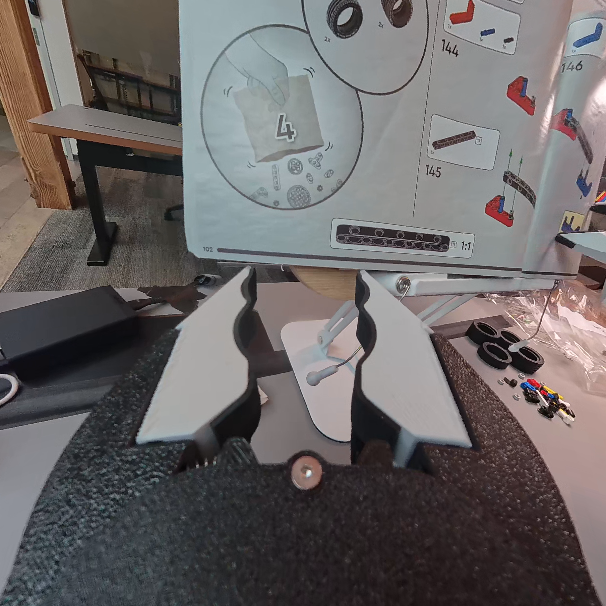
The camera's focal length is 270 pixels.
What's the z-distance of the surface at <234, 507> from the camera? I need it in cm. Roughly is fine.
I'd say 5 centimetres.
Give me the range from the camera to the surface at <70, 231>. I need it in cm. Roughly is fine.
Its depth is about 171 centimetres.
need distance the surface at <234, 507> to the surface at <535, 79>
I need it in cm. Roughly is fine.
~28 centimetres
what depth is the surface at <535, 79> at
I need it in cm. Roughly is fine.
Looks like 18 centimetres.
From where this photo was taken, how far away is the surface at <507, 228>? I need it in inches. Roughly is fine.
Maybe 8 inches.
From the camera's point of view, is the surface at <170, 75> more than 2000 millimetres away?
yes
